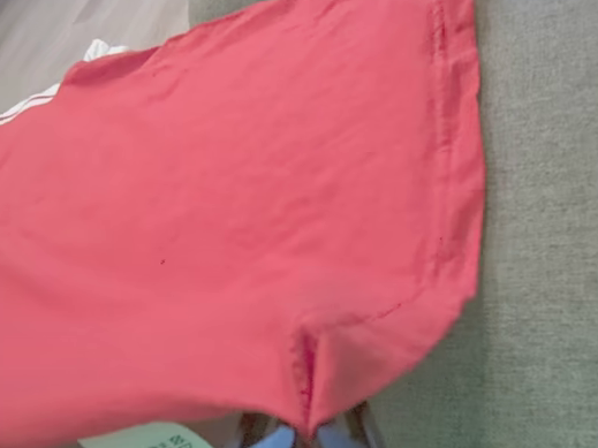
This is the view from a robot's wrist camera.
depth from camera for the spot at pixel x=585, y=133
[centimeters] 18.6
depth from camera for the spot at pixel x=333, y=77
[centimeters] 26.6
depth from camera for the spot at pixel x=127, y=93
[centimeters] 36.5
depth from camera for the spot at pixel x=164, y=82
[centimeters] 35.0
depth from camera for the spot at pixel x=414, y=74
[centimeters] 23.8
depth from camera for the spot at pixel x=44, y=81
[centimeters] 164.2
